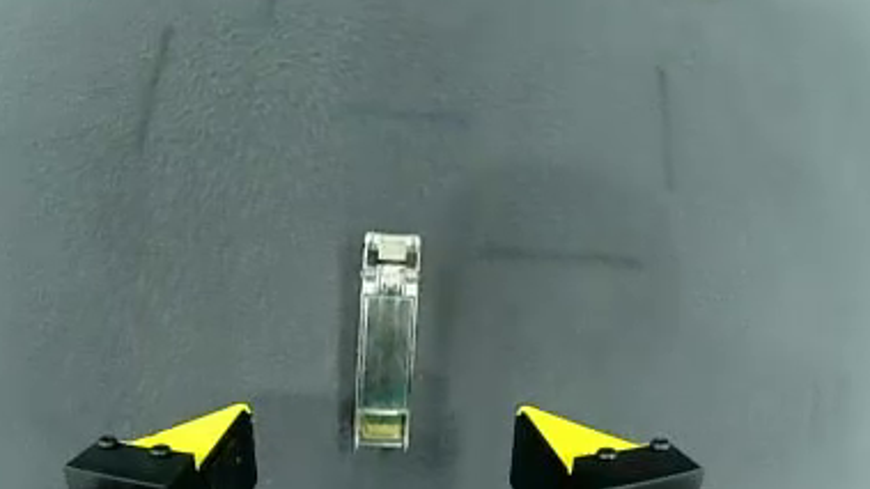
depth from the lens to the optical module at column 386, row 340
5.0 inches
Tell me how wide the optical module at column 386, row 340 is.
0.6 inches
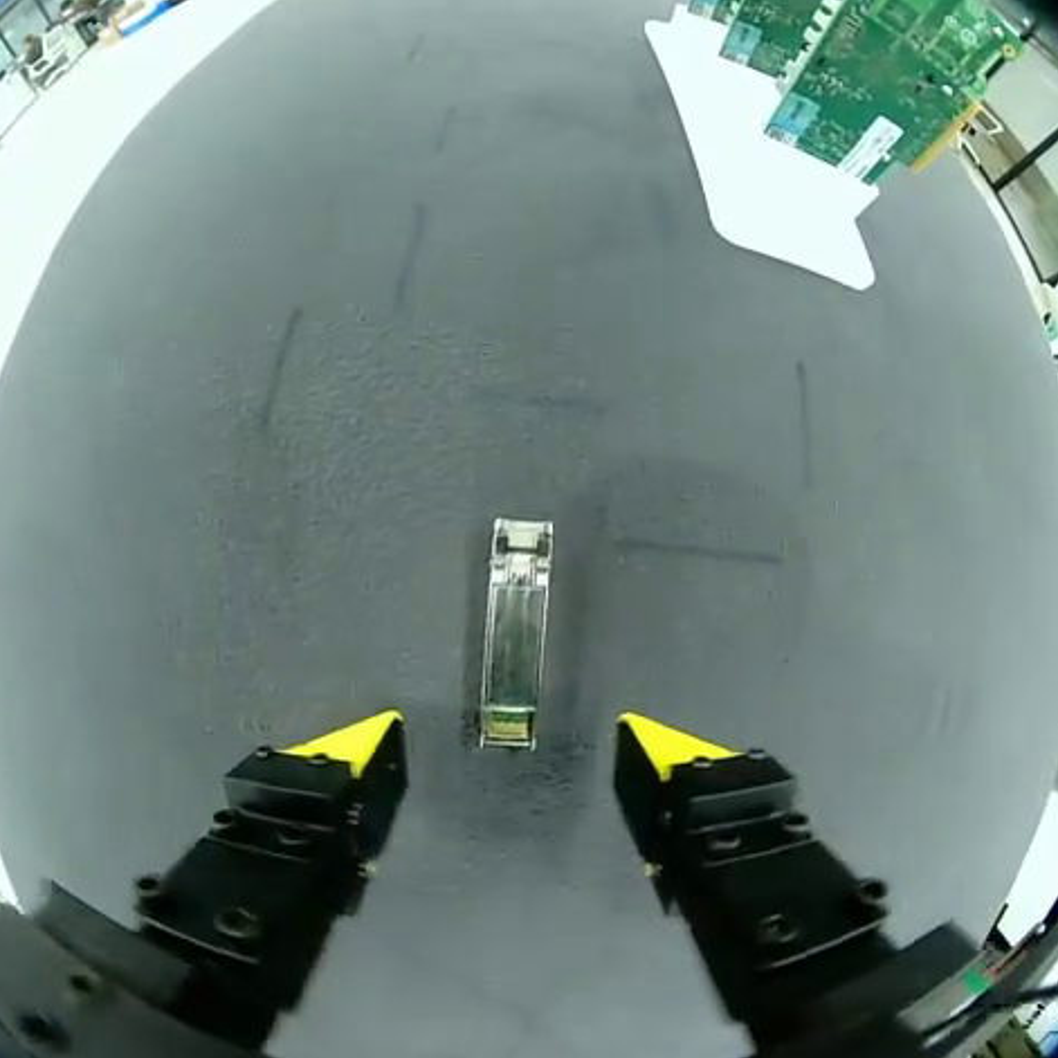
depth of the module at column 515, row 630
4.6 inches
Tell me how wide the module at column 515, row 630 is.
0.6 inches
